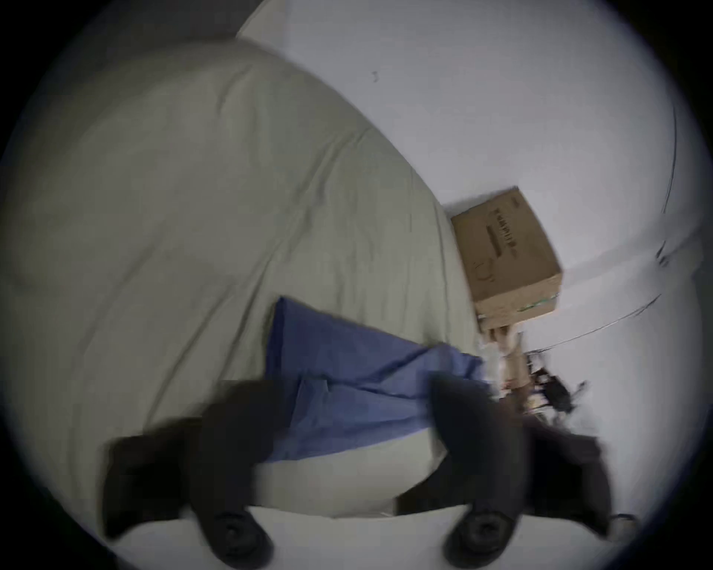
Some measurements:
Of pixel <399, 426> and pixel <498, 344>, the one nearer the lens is pixel <399, 426>.
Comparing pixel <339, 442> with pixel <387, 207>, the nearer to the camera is pixel <339, 442>.
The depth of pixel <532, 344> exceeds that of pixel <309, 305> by 181.8 centimeters.
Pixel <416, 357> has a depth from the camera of 33.7 centimeters.
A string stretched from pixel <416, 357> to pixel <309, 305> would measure 21.7 centimeters.
